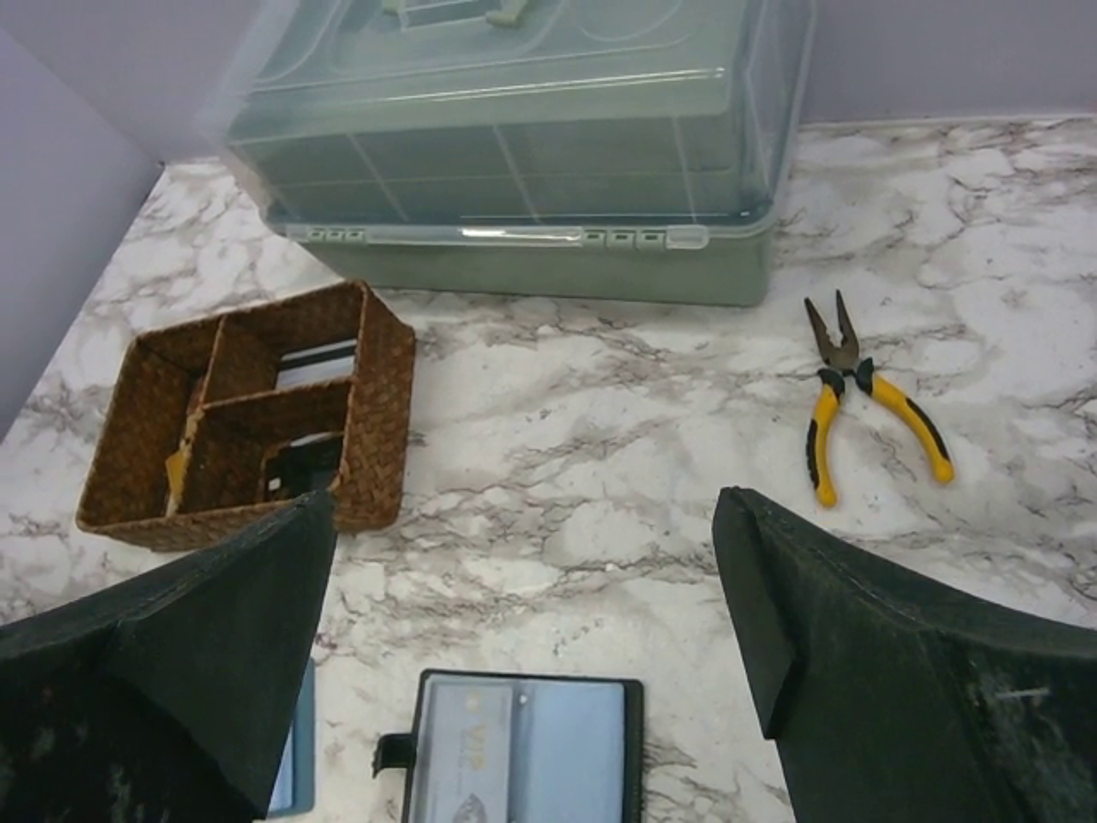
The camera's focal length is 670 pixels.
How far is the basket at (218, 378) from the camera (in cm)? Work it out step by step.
Physical size ≈ 27.5 cm
Opposite edges: (102, 434), (409, 400)
Size in the image = √((409 − 102)² + (434 − 400)²) = 309 px
Distance = focal length × physical size / size in the image = 670 × 27.5 / 309 = 59.6 cm
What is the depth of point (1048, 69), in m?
0.477
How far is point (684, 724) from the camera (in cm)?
40.7
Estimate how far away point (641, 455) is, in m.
0.491
